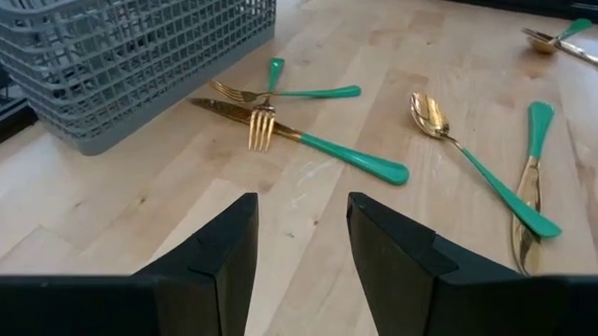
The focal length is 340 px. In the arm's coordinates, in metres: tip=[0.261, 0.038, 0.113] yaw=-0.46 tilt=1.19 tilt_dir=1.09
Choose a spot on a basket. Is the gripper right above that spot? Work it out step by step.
Basket: pixel (135, 36)
Spot straight below the gripper: below the picture
Gap right in the picture ≈ -0.125 m
Gap up in the picture ≈ 0.210 m
Picture right, in the arm's axes = (cos(yaw), sin(yaw)) = (cos(-0.46), sin(-0.46)) = (0.896, -0.444)
Picture up, in the arm's axes = (-sin(yaw), cos(yaw)) = (0.444, 0.896)
Move = gap right × picture right + gap up × picture up = -0.125 × (0.896, -0.444) + 0.210 × (0.444, 0.896) = (-0.019, 0.244) m
Target = tip + move = (0.261, 0.038) + (-0.019, 0.244) = (0.242, 0.282) m
Distance to move = √((-0.019)² + 0.244²) = 0.245 m
Lined up (within 0.02 m)? 0.245 ≥ 0.02, so no
